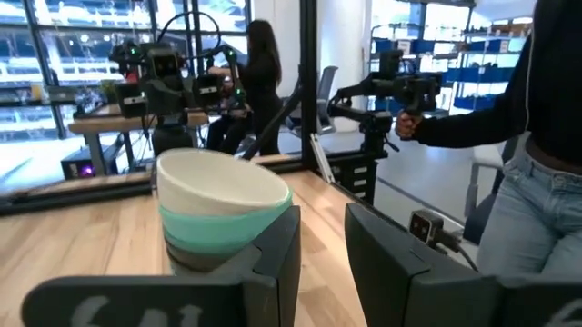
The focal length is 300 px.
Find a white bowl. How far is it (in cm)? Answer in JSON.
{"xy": [213, 184], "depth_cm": 37.6}
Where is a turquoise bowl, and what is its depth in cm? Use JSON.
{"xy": [211, 234], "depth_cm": 27.6}
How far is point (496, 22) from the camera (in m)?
3.83
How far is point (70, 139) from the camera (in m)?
4.20
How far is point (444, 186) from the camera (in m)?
2.81
